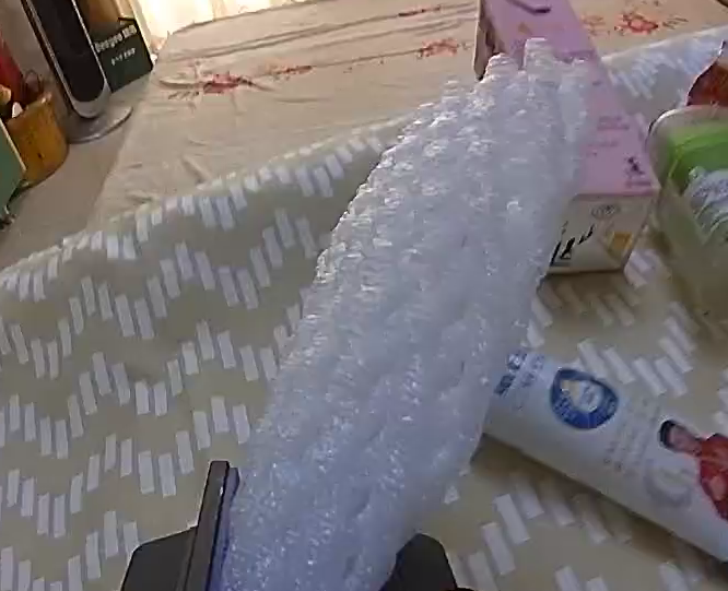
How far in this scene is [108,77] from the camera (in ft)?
7.274

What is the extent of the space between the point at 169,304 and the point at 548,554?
16.3cm

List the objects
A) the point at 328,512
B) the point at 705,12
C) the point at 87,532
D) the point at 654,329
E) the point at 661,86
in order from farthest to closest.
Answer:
the point at 705,12, the point at 661,86, the point at 654,329, the point at 87,532, the point at 328,512

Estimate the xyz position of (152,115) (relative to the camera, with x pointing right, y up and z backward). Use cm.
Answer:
(-55.9, 49.2, -170.8)

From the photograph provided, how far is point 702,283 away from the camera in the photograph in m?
0.213

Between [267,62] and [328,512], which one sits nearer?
[328,512]

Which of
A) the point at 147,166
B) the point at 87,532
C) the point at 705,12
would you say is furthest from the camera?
the point at 705,12

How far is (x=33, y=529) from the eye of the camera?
19.7 centimetres

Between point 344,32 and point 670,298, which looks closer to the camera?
point 670,298

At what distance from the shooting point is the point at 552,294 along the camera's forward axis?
240 millimetres

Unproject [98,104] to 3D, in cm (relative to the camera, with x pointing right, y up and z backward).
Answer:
(-90.5, 67.7, -215.1)

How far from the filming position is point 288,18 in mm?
2116

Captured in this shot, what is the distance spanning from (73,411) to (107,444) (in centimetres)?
2.3

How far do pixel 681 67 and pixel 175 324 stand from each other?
0.281 metres

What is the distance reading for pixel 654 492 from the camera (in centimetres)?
15.9

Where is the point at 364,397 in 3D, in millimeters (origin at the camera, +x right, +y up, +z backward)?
(0, -15, -98)

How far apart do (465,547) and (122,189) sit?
4.635ft

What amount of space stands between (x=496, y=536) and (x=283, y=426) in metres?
0.104

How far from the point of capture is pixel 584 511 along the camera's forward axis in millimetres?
178

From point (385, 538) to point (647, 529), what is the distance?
11.8 cm

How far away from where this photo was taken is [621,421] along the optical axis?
16.7 cm

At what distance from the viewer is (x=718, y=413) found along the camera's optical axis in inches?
7.56

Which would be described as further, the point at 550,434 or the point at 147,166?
the point at 147,166
